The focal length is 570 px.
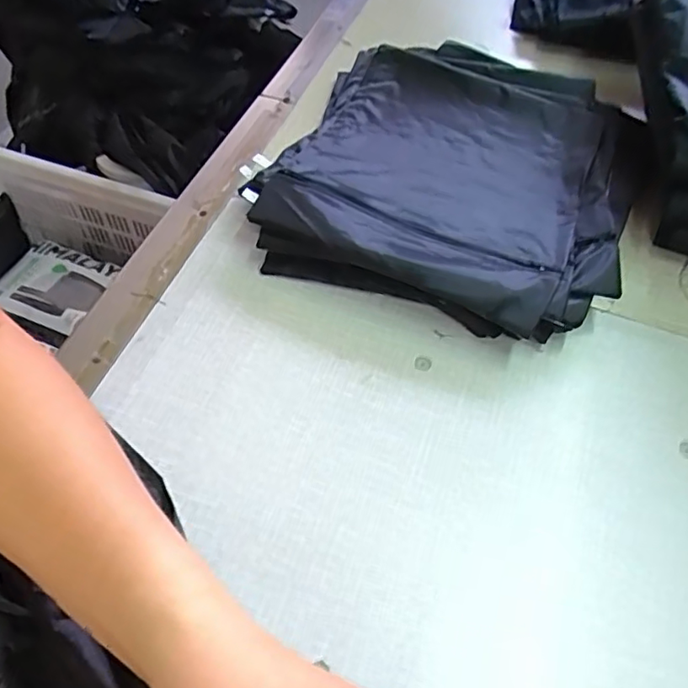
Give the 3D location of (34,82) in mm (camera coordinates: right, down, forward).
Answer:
(-662, -559, 1232)

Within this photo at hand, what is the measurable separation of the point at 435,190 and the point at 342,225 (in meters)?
0.118

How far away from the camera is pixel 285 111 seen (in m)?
0.664

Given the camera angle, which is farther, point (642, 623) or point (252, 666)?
point (642, 623)

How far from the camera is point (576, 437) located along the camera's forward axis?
45.0 cm

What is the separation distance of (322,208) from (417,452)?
0.240 meters

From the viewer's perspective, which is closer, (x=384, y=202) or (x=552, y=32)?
(x=384, y=202)

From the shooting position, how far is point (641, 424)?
0.466 m

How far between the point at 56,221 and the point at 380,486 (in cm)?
114.2

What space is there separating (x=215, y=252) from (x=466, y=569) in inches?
13.75

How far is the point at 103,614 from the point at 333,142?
0.504 m

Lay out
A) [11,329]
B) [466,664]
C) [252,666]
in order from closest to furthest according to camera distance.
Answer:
1. [252,666]
2. [11,329]
3. [466,664]

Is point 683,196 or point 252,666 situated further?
point 683,196

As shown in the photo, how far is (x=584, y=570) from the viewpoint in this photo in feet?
1.301

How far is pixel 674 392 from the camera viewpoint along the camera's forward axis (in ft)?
1.593

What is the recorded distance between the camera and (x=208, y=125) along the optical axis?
3.858 feet

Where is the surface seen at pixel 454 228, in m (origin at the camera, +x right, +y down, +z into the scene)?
(0.103, -0.107, 0.534)

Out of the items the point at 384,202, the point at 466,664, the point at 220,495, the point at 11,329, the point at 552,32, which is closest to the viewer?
the point at 11,329

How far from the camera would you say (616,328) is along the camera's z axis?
0.518 m

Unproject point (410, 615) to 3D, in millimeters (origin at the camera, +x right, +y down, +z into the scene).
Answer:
(44, 178, 377)

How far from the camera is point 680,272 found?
0.559 meters

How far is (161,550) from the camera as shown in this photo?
0.231 m

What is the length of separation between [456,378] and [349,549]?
0.545 ft
